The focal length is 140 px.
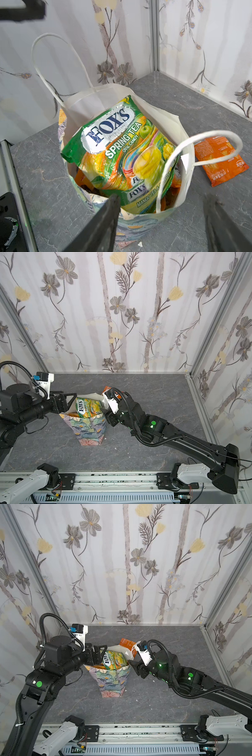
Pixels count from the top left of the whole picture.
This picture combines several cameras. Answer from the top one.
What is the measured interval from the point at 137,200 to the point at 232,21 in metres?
0.585

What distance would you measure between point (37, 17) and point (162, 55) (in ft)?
2.292

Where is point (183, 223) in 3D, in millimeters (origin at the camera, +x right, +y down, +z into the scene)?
(140, 221, 329)

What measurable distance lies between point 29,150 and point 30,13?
50.4cm

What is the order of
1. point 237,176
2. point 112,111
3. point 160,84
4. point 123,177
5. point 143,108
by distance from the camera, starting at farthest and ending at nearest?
point 160,84, point 237,176, point 143,108, point 112,111, point 123,177

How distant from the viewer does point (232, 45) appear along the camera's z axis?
1.427 ft

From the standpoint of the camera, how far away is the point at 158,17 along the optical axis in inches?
25.46

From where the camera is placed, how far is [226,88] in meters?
0.527

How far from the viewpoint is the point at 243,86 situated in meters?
0.464

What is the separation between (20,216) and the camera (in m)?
0.434

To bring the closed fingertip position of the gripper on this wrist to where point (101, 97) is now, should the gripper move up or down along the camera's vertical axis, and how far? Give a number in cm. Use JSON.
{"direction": "up", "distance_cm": 10.1}

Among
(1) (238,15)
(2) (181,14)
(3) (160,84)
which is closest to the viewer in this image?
(1) (238,15)

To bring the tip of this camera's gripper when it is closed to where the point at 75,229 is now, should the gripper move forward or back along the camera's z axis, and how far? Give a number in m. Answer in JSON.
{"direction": "back", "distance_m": 0.019}

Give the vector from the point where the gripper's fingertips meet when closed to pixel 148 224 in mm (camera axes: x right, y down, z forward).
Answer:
(8, 68, 87)

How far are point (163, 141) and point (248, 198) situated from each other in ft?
1.053

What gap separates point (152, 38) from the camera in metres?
0.711

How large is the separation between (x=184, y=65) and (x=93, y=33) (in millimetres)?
419

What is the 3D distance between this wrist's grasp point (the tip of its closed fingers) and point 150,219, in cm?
8.8

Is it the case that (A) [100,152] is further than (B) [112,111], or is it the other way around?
(B) [112,111]

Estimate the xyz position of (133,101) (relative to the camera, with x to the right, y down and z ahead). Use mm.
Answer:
(16, -41, 254)

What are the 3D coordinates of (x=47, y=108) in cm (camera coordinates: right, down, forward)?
(-29.5, -6.4, 64.8)

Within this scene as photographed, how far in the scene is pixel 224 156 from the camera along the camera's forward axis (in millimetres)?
380

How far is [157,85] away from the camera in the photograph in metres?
0.699

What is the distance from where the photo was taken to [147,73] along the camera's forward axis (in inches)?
32.52

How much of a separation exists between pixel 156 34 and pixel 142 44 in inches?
3.24

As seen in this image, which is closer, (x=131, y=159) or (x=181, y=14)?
(x=131, y=159)

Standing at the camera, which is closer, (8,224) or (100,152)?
(100,152)
